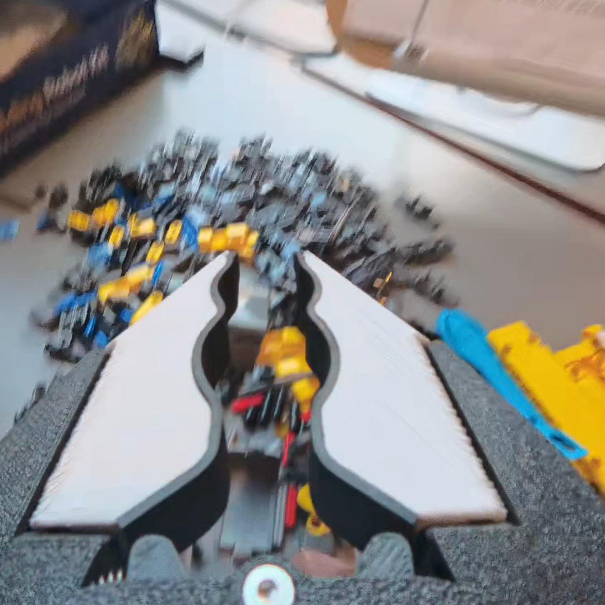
Could you tell me how far apart pixel (392,327) and pixel (281,63) really are, in cm? Answer: 45.1
Can you tell me whether pixel (186,227) or pixel (281,63) is closer to the camera? Answer: pixel (186,227)
Q: distance between pixel (348,217) and pixel (186,227), in cm? Answer: 11.0
depth from camera for pixel (243,432)
In cm, please. Answer: 21.7
What distance is pixel (392,327) from the camera at, in cm? Answer: 10.3
How far is pixel (451,456) from me, looking through this camera, in cm? Answer: 7.4
In the actual world, pixel (243,432) is how far from pixel (492,49), in cm? Answer: 31.5
Please tell me the depth of pixel (348,217) as seen from the camera. In cm, please. Answer: 31.3
